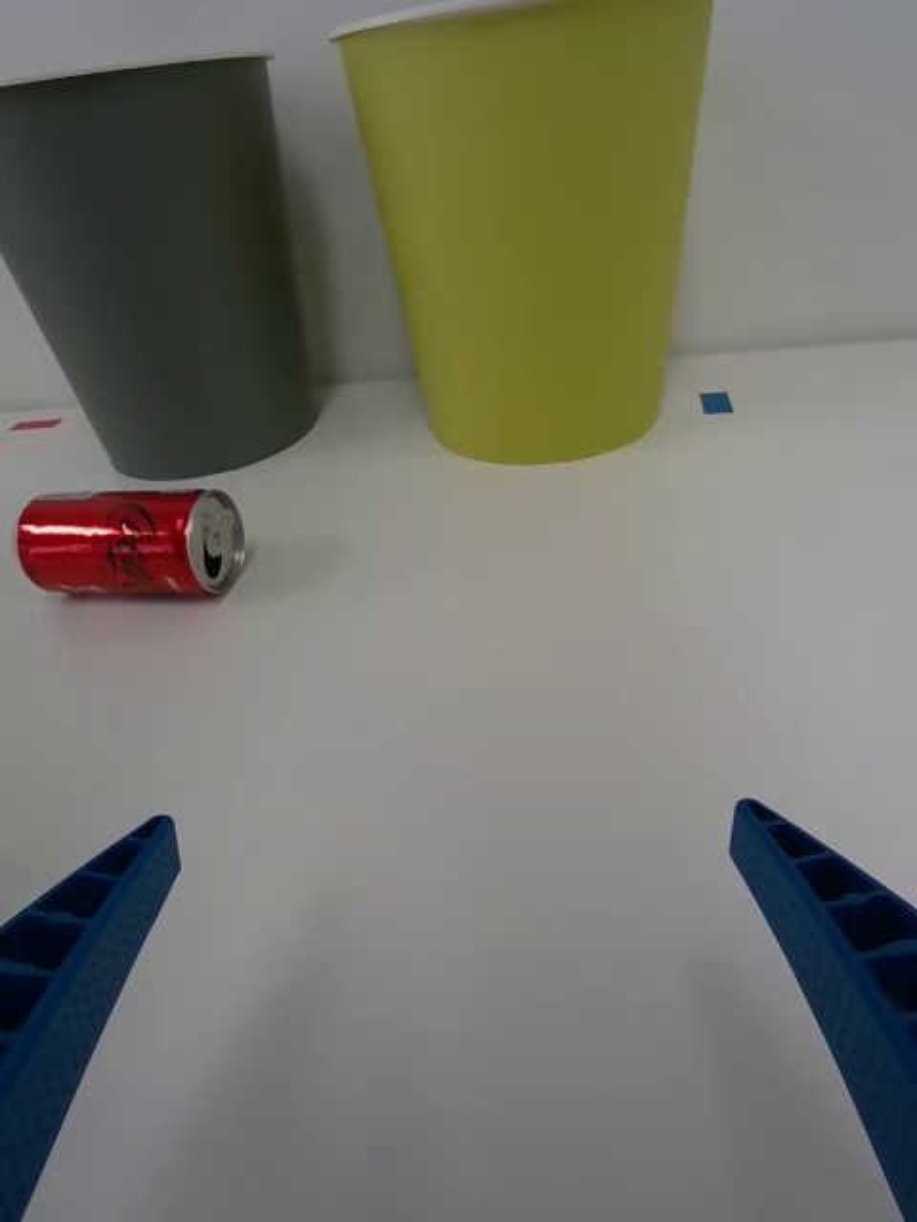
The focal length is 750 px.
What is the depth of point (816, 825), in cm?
23.5
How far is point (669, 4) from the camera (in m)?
0.332
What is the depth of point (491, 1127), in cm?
17.8
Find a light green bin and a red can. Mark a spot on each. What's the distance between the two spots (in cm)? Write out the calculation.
Light green bin: pixel (535, 230), depth ≈ 38.0 cm
Red can: pixel (127, 543), depth ≈ 36.0 cm
Difference in the image plane ≈ 25.7 cm
Depth difference = 38.0 - 36.0 = 2.0 cm
Straight-line distance = √(difference in the image plane² + depth difference²) = √(25.7² + 2.0²) = 25.8 cm
